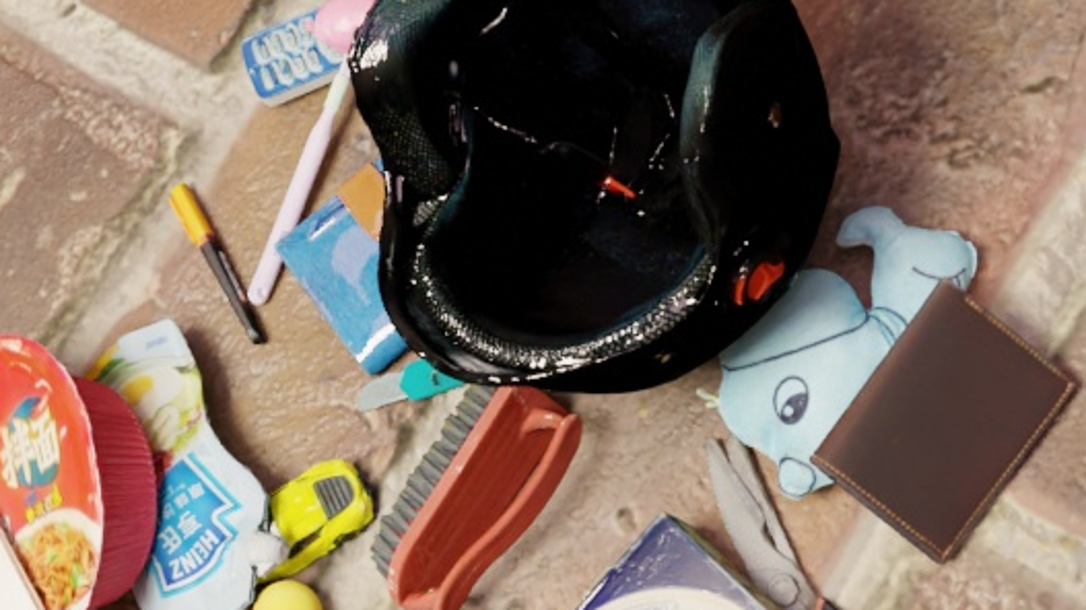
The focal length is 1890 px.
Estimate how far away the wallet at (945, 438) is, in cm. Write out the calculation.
Opposite edges: (1010, 330), (874, 513)
True size ≈ 12.0 cm
Size in the image = sqrt((1010 - 874)^2 + (513 - 330)^2) = 228 px
Distance from the camera = focal length * true size / size in the image = 1890 * 12.0 / 228 = 99.5 cm
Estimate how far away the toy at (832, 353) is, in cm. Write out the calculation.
Opposite edges: (958, 233), (780, 490)
True size ≈ 17.1 cm
Size in the image = sqrt((958 - 780)^2 + (490 - 233)^2) = 313 px
Distance from the camera = focal length * true size / size in the image = 1890 * 17.1 / 313 = 103.3 cm
